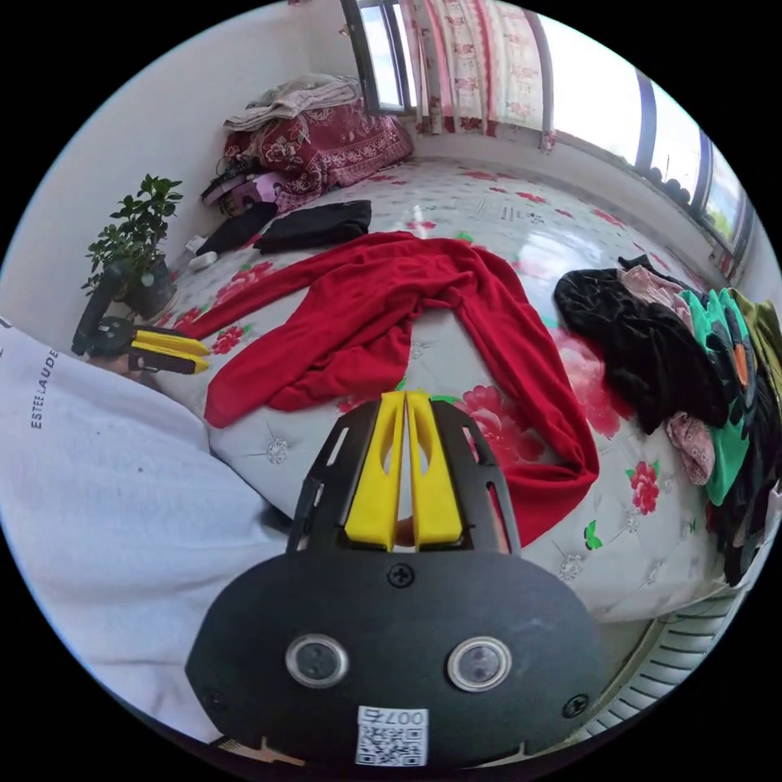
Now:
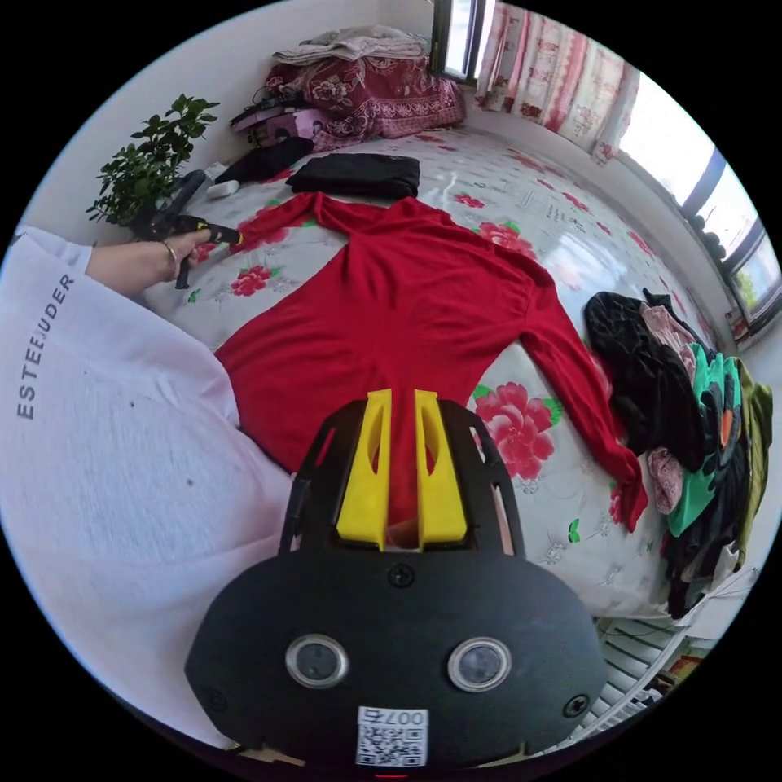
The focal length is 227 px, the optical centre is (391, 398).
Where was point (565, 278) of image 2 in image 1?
[528, 269]
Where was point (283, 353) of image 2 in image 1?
[254, 399]
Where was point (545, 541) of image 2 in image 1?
[555, 555]
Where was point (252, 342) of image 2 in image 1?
[229, 393]
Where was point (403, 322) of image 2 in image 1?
[359, 351]
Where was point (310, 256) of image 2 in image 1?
[278, 309]
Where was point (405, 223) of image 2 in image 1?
[357, 261]
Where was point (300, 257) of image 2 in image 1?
[269, 311]
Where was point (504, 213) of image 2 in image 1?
[457, 226]
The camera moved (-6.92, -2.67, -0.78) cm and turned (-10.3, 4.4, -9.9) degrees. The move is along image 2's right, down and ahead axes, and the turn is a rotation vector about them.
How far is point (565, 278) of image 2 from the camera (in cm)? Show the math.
In image 1: (528, 269)
Lens distortion: too large to triangulate
Estimated depth: about 37.0 cm
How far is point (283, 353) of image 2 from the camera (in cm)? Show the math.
In image 1: (254, 399)
Lens distortion: too large to triangulate
Estimated depth: about 27.9 cm
